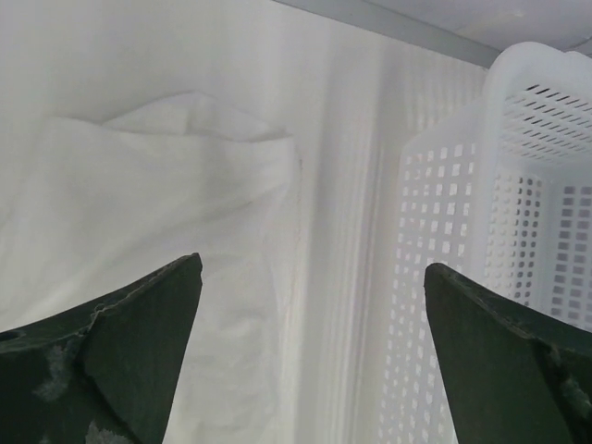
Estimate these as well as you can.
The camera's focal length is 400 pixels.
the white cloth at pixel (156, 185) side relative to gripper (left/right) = left
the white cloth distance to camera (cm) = 21.7
